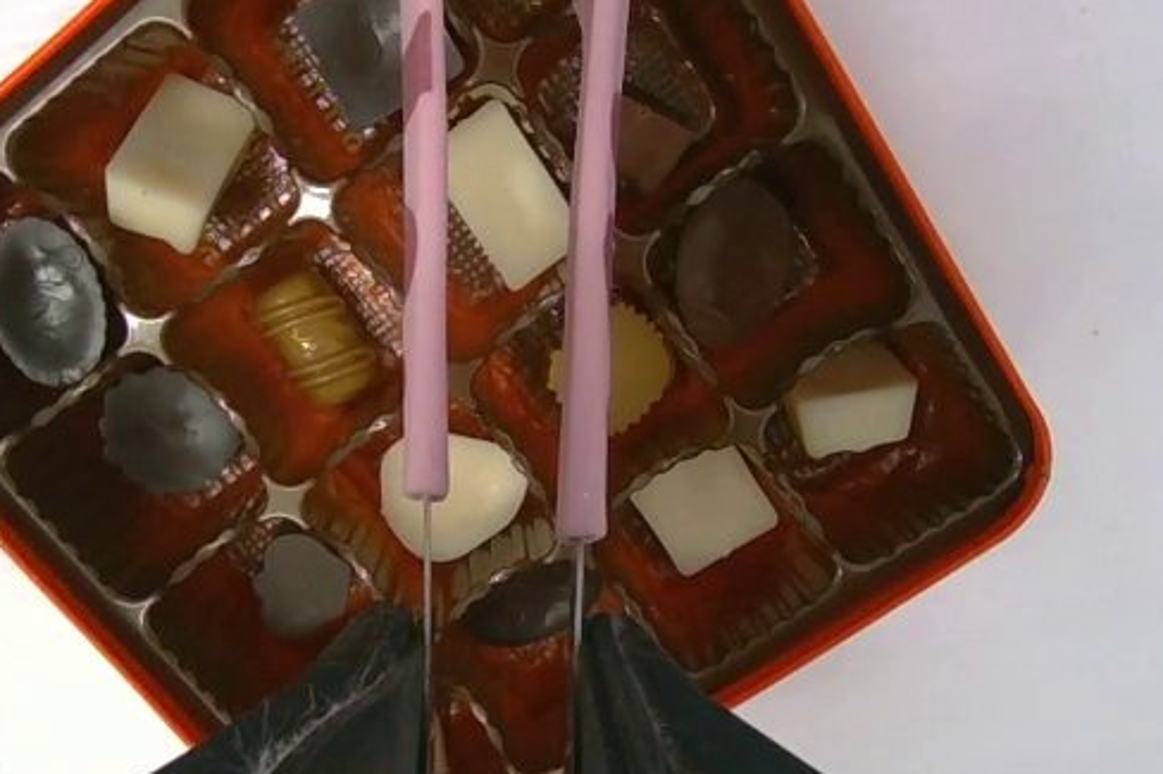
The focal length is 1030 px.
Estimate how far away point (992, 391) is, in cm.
20.8
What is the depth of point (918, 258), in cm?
19.8
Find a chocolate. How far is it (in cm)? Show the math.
Pixel: (732, 256)
Endpoints: (675, 263), (792, 263)
Apparent size = 792 - 675 = 117 px
Real size ≈ 2.6 cm
Depth = focal length · real size / apparent size = 1030 · 2.6 / 117 = 22.9 cm
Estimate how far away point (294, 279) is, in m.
0.228
